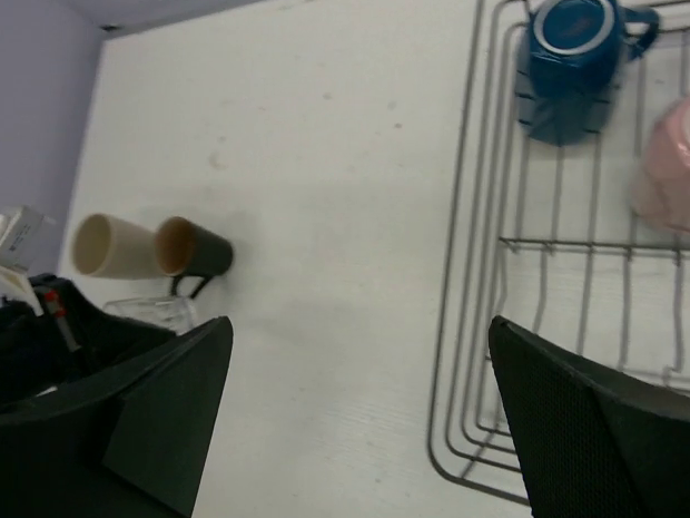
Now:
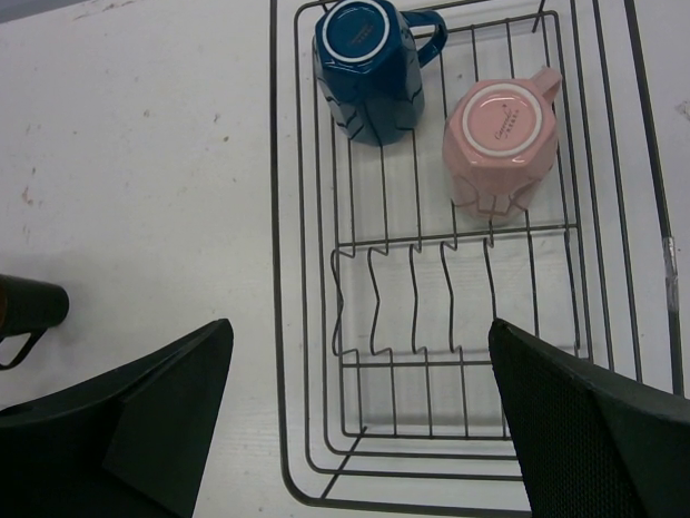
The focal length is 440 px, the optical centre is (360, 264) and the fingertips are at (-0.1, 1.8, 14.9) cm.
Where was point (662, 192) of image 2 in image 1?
out of view
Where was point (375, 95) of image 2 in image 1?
[573, 91]
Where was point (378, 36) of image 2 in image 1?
[596, 29]
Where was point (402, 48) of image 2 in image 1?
[617, 44]
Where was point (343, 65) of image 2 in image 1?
[552, 56]
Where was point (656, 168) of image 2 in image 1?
out of view
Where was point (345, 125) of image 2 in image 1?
[528, 121]
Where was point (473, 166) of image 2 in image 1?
[689, 170]
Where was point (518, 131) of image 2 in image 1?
out of view
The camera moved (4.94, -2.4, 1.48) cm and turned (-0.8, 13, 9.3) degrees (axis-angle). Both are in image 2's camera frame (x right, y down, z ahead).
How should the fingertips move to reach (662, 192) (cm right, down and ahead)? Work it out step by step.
Match in image 1: out of view, so can't triangulate
Estimated depth ~ 28.9 cm
Right of the camera ~ 20.2 cm
Down from the camera ~ -4.8 cm
Offset = (right, down, depth) - fingertips = (20.2, -4.8, 28.9) - (-0.1, 1.8, 14.9) = (20.3, -6.6, 14.0) cm
Would the fingertips close on that exact spot? no
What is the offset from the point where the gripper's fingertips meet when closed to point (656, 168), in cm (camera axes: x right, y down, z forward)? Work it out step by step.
Match in image 1: out of view, so can't triangulate
Estimated depth ~ 29.5 cm
Right of the camera ~ 20.1 cm
Down from the camera ~ -6.5 cm
Offset = (right, down, depth) - fingertips = (20.1, -6.5, 29.5) - (-0.1, 1.8, 14.9) = (20.2, -8.3, 14.6) cm
Would the fingertips close on that exact spot? no
